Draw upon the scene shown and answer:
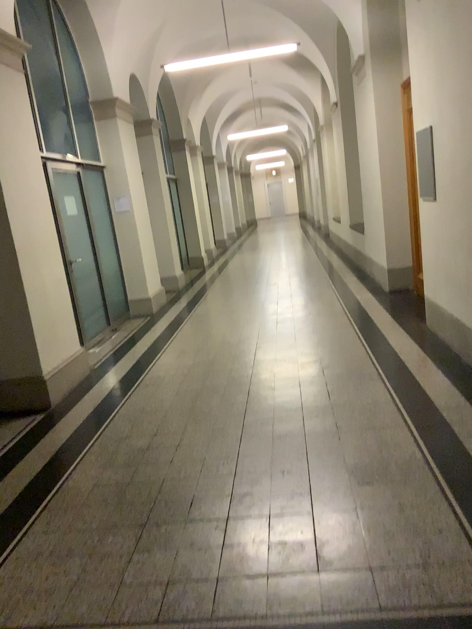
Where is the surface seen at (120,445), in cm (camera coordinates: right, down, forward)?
(-75, 90, 343)

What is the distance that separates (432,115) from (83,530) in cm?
373

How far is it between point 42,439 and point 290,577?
90.3 inches

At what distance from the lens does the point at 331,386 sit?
156 inches

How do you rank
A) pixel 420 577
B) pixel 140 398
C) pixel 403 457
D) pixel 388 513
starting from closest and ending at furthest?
pixel 420 577, pixel 388 513, pixel 403 457, pixel 140 398

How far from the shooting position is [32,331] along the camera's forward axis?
14.2 feet

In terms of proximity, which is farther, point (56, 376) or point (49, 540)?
point (56, 376)

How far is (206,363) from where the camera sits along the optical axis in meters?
4.93

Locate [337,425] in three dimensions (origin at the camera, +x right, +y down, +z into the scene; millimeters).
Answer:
(640, 738, 3287)

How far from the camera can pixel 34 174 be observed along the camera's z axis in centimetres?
440

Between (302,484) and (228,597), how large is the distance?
81cm

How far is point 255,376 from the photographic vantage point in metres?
4.41

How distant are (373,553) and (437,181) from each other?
3.12m

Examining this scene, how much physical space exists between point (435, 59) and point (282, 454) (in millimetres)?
2985

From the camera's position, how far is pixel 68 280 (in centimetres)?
494

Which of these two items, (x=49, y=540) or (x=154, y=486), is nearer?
(x=49, y=540)

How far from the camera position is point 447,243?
14.3ft

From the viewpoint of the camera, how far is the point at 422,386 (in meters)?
3.69

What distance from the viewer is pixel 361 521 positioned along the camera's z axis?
231 centimetres

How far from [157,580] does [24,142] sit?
3.59 metres

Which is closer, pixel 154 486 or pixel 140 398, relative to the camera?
pixel 154 486

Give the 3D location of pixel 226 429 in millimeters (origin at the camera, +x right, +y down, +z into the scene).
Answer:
(-57, 805, 3439)

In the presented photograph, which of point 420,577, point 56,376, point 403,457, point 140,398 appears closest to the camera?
point 420,577
